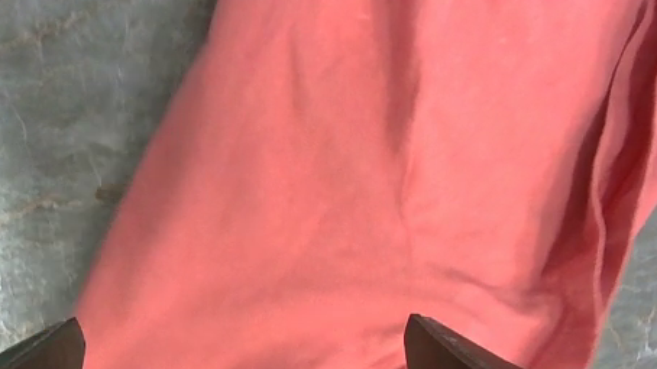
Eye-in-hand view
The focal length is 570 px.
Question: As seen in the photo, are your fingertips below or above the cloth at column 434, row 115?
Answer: below

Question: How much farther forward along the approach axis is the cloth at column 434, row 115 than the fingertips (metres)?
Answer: 0.122 metres

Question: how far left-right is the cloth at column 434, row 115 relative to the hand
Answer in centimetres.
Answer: 8.2 centimetres right

